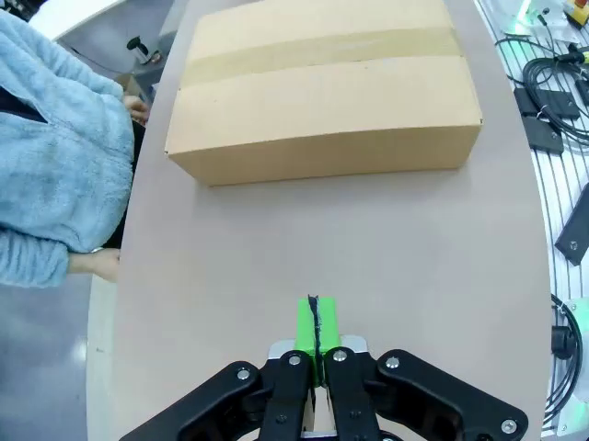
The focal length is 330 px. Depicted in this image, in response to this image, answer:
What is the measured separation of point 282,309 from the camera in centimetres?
38.7

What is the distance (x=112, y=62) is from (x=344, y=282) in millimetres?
1972

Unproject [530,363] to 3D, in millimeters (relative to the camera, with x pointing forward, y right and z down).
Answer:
(294, 276, 161)

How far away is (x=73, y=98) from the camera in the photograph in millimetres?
507

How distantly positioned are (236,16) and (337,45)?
17.3 centimetres

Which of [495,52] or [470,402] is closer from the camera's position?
[470,402]

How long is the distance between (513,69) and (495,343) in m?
0.571

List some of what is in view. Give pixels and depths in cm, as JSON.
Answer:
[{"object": "table", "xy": [369, 240], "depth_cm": 38.4}, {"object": "taped cardboard box", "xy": [322, 83], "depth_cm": 33.9}]

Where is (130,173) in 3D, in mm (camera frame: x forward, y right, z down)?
(645, -345, -110)

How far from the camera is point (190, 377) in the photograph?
1.280ft

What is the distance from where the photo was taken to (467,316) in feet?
1.085

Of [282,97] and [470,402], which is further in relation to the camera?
[282,97]

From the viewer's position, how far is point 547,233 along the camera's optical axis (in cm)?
45.5

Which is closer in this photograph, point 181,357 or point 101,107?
point 181,357

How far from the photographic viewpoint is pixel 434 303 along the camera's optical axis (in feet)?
1.131

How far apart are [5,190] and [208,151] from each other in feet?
1.270

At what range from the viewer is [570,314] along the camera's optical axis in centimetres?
38.1

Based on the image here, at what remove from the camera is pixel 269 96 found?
1.151ft
